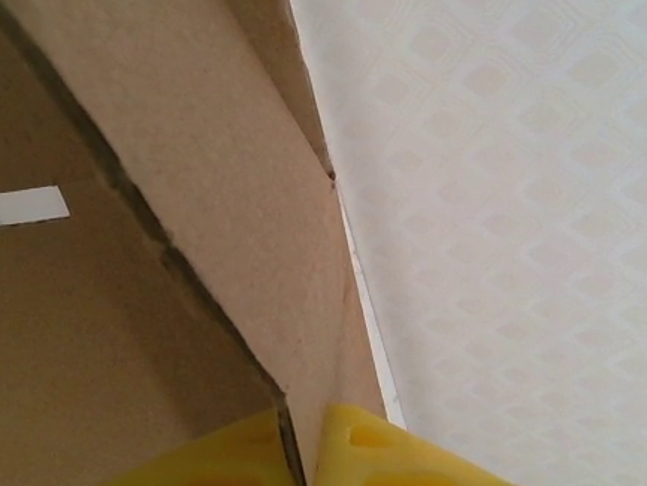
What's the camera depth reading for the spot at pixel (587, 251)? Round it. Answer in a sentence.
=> The distance between the camera and the spot at pixel (587, 251) comes out to 0.48m.
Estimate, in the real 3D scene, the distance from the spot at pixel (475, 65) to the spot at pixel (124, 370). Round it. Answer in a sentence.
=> The vector from the spot at pixel (475, 65) to the spot at pixel (124, 370) has a length of 0.35m.
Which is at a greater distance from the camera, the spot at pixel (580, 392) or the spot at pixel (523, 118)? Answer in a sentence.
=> Out of the spot at pixel (580, 392) and the spot at pixel (523, 118), the one further from the camera is the spot at pixel (580, 392).
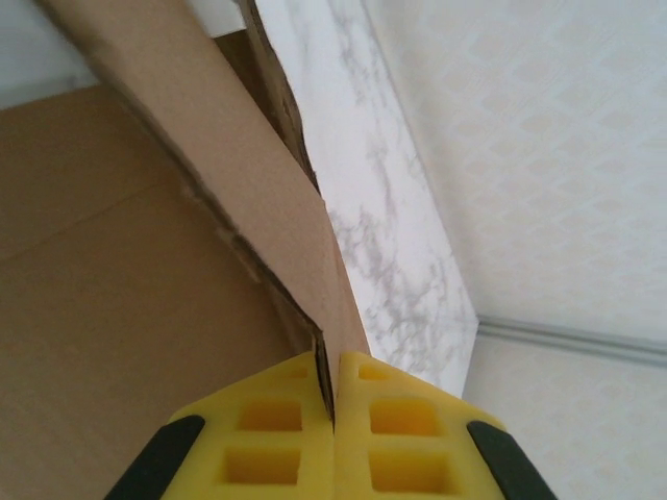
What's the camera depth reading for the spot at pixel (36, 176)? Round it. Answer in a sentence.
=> The distance between the camera and the spot at pixel (36, 176) comes out to 0.15m.
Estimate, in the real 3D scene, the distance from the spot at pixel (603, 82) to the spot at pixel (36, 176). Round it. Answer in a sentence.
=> The vector from the spot at pixel (603, 82) to the spot at pixel (36, 176) has a length of 0.43m.
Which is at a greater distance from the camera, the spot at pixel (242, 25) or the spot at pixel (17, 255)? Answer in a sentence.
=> Out of the spot at pixel (242, 25) and the spot at pixel (17, 255), the one further from the camera is the spot at pixel (242, 25).
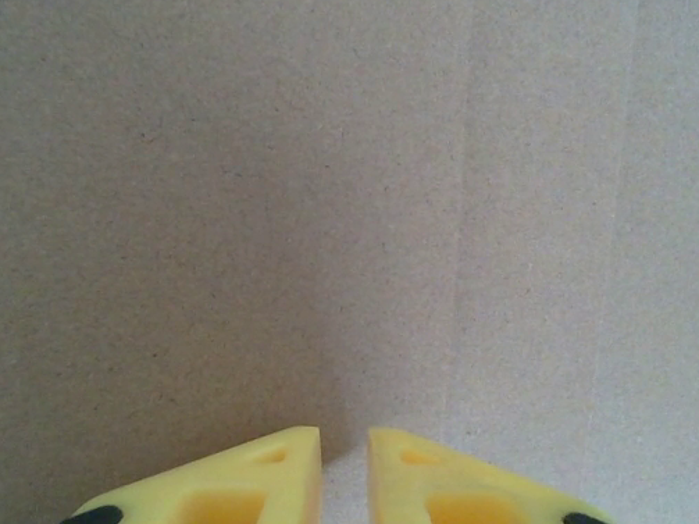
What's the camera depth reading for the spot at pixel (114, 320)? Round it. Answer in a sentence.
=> The distance between the camera and the spot at pixel (114, 320) comes out to 0.08m.
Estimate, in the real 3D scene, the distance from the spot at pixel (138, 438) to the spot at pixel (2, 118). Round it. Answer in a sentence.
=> The vector from the spot at pixel (138, 438) to the spot at pixel (2, 118) has a length of 0.05m.
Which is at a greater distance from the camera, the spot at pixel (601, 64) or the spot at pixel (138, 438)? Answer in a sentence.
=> Out of the spot at pixel (601, 64) and the spot at pixel (138, 438), the one further from the camera is the spot at pixel (601, 64).
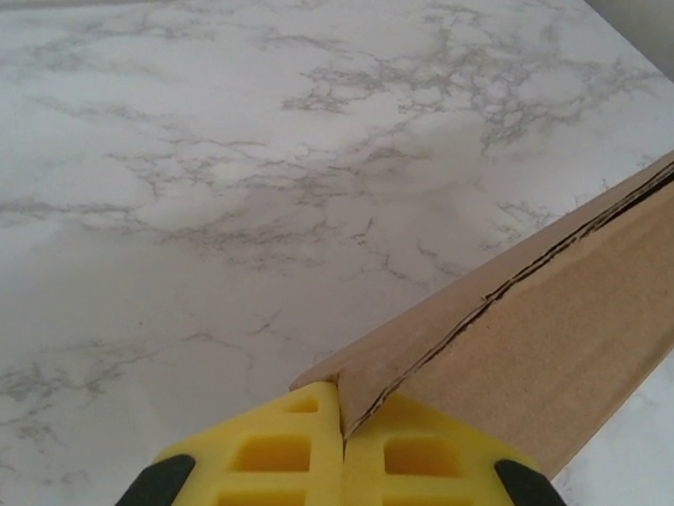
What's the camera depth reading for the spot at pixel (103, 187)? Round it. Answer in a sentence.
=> The distance between the camera and the spot at pixel (103, 187) comes out to 0.34m.
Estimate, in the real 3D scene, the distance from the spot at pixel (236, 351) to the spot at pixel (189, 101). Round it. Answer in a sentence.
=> The vector from the spot at pixel (236, 351) to the spot at pixel (189, 101) has a length of 0.23m.
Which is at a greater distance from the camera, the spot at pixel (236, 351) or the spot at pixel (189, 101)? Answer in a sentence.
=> Out of the spot at pixel (236, 351) and the spot at pixel (189, 101), the one further from the camera is the spot at pixel (189, 101).
